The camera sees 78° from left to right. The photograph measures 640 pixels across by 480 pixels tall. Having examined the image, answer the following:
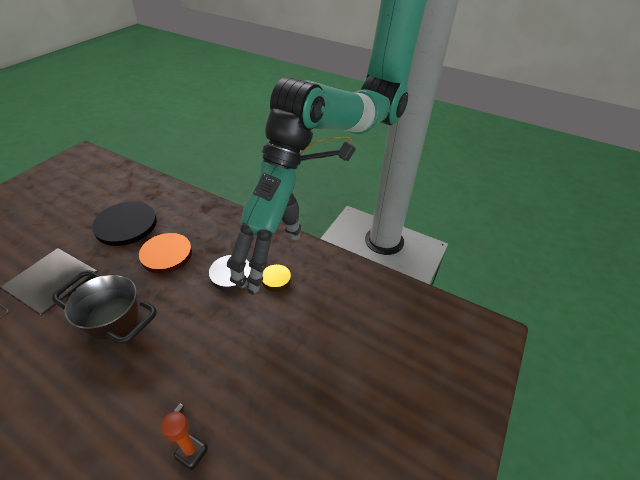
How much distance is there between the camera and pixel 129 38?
3.962m

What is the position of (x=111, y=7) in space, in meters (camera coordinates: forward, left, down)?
(3.965, 2.110, -2.353)

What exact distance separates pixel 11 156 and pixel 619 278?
11.425 feet

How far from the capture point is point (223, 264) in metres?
0.768

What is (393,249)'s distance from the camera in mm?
1539

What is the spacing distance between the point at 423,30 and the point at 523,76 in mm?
2981

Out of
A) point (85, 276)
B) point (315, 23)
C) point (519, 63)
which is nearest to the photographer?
point (85, 276)

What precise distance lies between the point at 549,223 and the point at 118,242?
2141 mm

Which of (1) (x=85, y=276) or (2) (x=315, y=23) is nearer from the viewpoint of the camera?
(1) (x=85, y=276)

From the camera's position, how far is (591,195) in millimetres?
2332

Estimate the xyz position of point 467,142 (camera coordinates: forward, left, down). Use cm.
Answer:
(272.0, -102.4, -67.7)

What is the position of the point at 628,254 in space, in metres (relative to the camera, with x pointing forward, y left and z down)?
(1.992, -1.568, 0.074)

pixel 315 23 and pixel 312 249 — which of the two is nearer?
pixel 312 249

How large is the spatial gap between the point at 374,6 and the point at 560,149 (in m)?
2.154

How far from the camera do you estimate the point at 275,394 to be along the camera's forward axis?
0.603 m

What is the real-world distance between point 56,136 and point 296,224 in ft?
8.742

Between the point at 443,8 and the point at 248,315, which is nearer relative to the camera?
the point at 248,315

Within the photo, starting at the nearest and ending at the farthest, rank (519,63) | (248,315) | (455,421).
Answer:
(455,421), (248,315), (519,63)

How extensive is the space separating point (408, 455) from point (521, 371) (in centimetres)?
119.6

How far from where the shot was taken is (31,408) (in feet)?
1.898

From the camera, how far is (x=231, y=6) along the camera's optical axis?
4.397 metres

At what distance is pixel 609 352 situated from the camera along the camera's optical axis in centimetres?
159.3

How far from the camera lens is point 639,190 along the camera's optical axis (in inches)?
93.72
